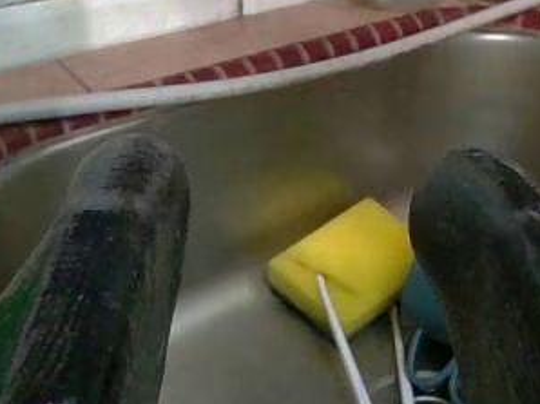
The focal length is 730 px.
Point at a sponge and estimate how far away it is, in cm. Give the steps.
Pixel: (361, 250)
Endpoints: (320, 229), (377, 315)
Size in pixels = √((377 - 320)² + (315 - 229)²) = 103 px
Physical size ≈ 6.6 cm
Distance = focal length · physical size / size in pixels = 730 · 6.6 / 103 = 46.8 cm
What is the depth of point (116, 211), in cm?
8.0
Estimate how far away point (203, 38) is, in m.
0.460
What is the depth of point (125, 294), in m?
0.067
